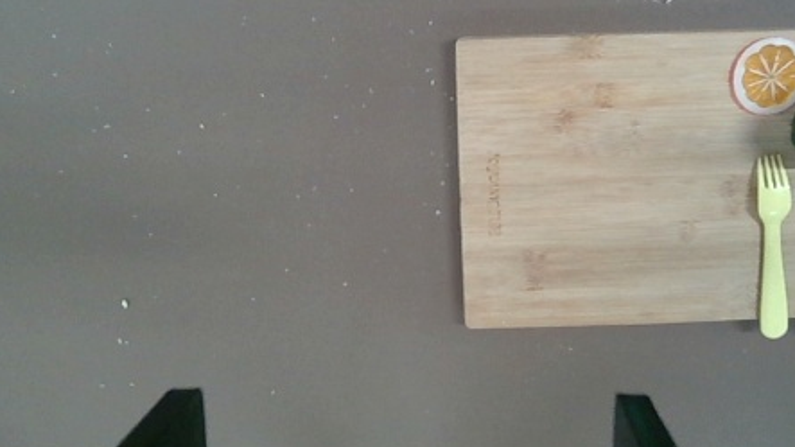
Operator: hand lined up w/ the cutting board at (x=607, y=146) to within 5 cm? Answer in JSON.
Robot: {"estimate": false}
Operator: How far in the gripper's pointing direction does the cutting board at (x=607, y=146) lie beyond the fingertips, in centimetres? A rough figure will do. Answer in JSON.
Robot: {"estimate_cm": 37}
